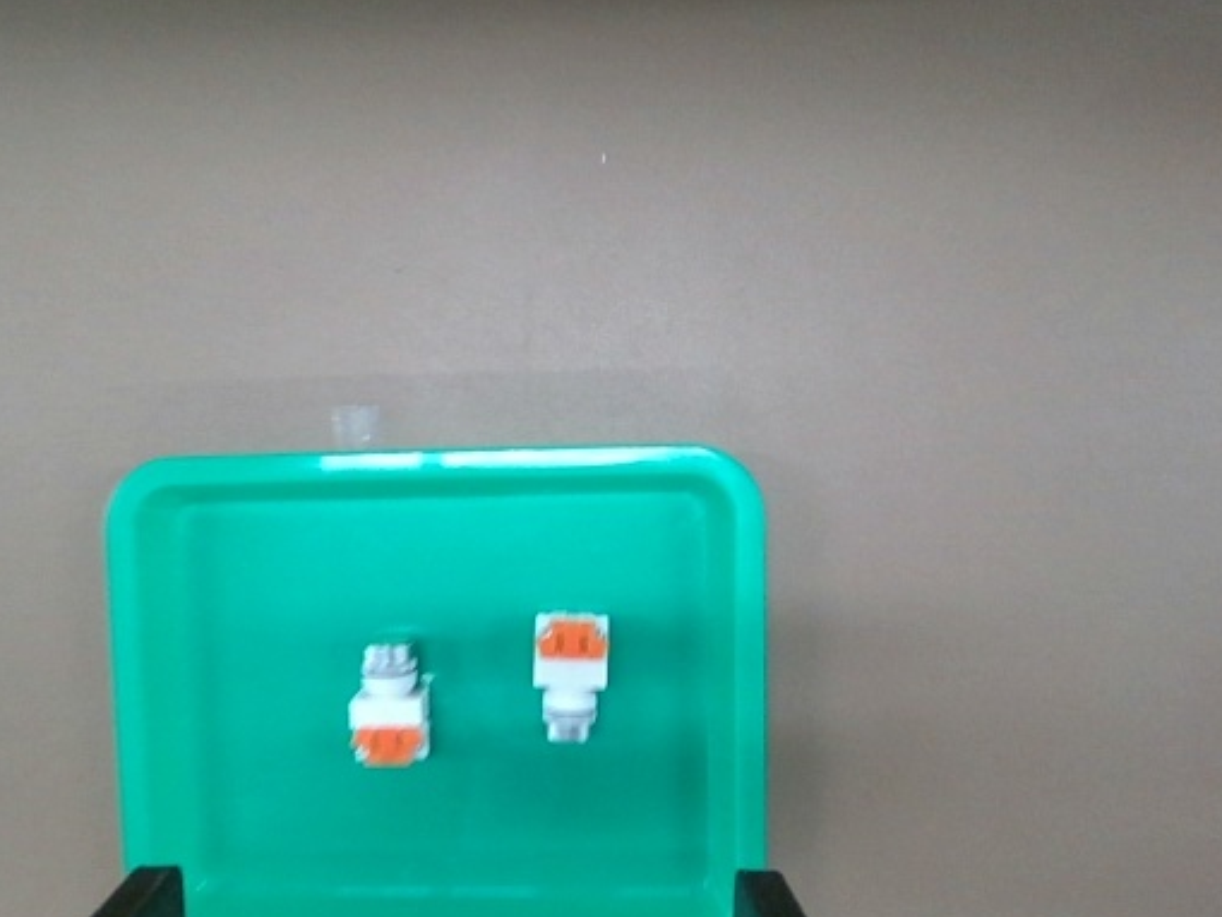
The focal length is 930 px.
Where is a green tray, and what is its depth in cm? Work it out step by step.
Pixel: (522, 850)
Edges: (115, 710), (764, 701)
Apparent size = √((764 - 115)² + (710 - 701)²) = 649 px
Physical size ≈ 33.1 cm
Depth = focal length · physical size / apparent size = 930 · 33.1 / 649 = 47.4 cm
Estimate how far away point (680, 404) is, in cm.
48.3
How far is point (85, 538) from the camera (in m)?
0.505
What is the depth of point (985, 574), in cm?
48.0
